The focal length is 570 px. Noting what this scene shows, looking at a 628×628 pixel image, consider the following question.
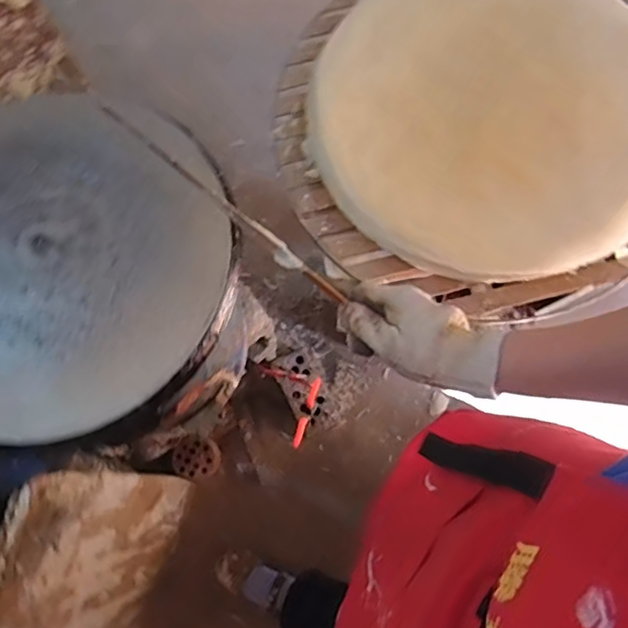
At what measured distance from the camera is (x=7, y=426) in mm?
526

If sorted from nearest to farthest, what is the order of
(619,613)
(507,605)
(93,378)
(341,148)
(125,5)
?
1. (619,613)
2. (507,605)
3. (93,378)
4. (341,148)
5. (125,5)

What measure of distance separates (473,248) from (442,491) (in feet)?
0.846

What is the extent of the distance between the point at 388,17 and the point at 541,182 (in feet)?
0.826

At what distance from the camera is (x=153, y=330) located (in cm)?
56.0

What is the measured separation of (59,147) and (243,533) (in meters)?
1.010

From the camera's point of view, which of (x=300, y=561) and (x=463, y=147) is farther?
(x=300, y=561)

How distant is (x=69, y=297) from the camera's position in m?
0.561

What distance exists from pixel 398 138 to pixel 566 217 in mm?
196

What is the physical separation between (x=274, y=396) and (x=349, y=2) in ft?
3.115

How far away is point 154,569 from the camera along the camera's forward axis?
122.7 centimetres

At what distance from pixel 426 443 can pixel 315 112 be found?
1.362ft

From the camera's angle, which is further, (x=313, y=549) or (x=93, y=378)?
(x=313, y=549)

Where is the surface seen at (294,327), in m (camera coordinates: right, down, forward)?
(-0.052, 0.032, 1.476)

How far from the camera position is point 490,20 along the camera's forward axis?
0.656 meters

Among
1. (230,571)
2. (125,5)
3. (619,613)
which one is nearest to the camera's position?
(619,613)

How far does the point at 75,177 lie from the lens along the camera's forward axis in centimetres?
59.4

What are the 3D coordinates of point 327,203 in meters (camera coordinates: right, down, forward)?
(0.015, -0.128, 0.657)

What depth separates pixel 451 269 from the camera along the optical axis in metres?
0.609

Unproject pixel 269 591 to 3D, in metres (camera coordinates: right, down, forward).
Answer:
(-0.096, 0.582, 1.237)

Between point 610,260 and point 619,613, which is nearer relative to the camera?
point 619,613

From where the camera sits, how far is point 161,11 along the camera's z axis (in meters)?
2.025

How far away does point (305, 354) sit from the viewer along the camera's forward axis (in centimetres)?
139.9
